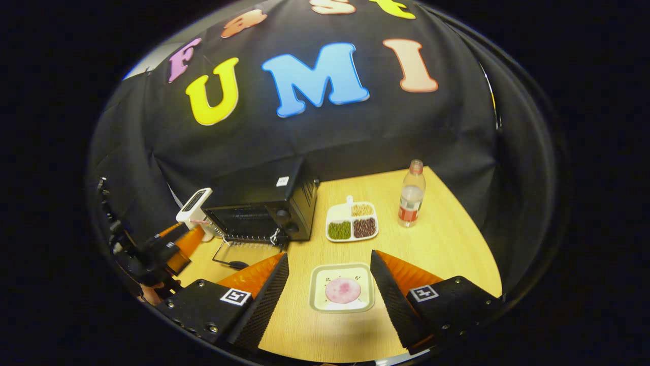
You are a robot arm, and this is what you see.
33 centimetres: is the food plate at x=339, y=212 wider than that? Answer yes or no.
No
